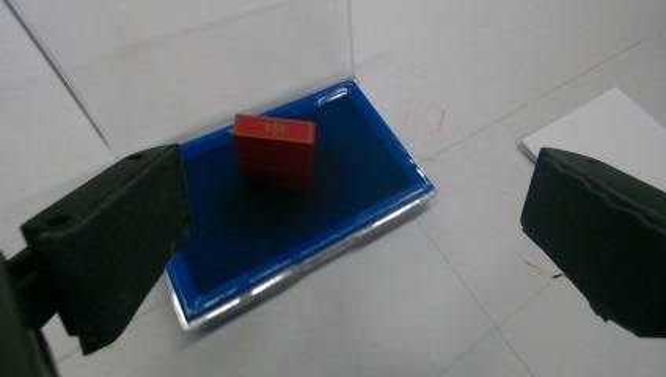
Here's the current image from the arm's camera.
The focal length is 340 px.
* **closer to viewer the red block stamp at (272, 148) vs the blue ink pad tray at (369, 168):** red block stamp
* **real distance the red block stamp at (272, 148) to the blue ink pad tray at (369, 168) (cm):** 6.0
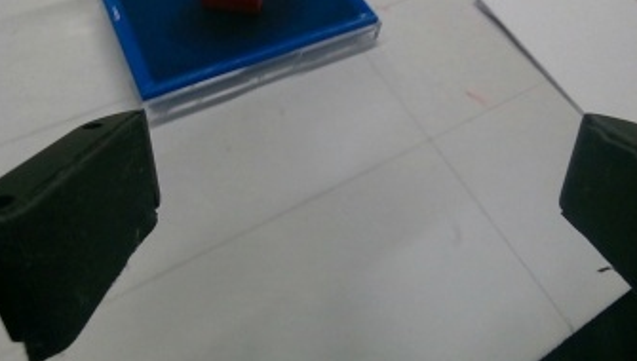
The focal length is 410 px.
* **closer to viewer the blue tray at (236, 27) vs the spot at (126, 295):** spot at (126, 295)
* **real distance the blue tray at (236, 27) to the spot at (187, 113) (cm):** 5.3
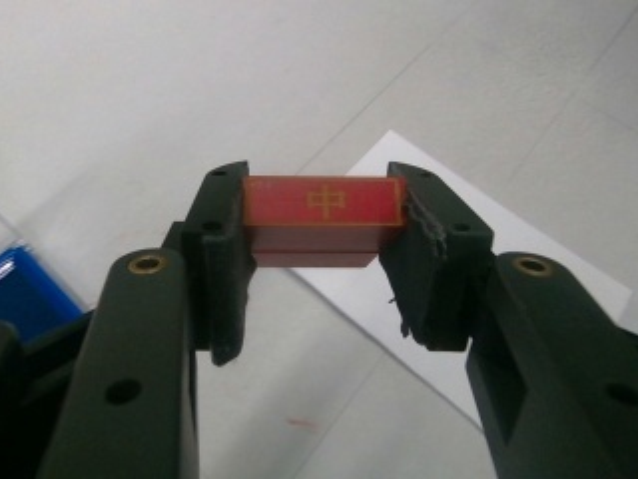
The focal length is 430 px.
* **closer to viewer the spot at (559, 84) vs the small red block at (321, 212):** small red block at (321, 212)
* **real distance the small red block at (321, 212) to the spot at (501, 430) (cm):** 5.3
